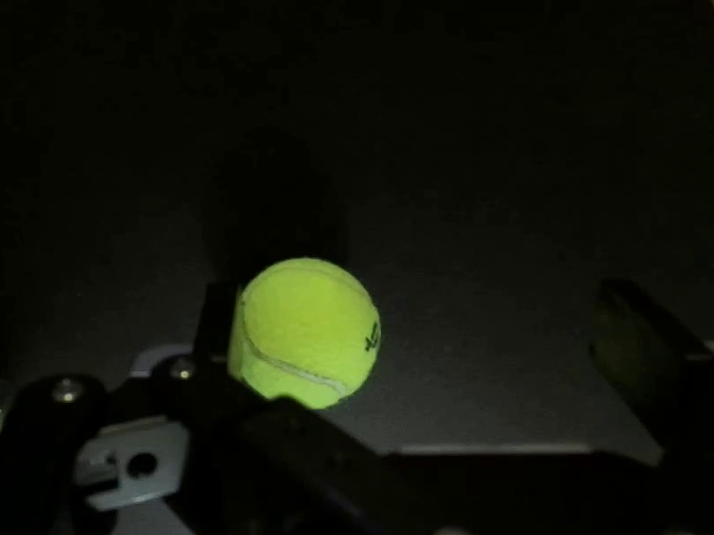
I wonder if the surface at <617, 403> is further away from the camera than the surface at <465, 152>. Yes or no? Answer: yes
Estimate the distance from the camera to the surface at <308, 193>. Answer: I'd say 12.3 inches.
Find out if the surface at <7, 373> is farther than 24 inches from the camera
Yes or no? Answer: no
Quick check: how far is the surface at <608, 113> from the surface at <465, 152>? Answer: Close to 3.0 inches.
